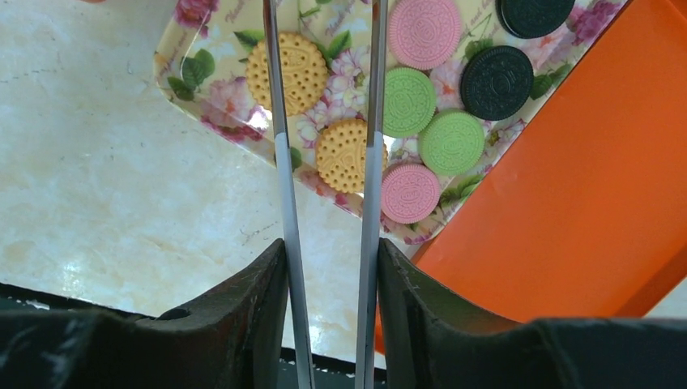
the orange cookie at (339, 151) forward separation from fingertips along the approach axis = 3.5 inches
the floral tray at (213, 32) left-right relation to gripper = Left
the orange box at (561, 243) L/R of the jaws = Right
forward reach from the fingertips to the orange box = 2.9 inches
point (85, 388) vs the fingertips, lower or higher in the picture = Lower
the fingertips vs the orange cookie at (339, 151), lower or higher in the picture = Lower
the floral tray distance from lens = 8.2 inches
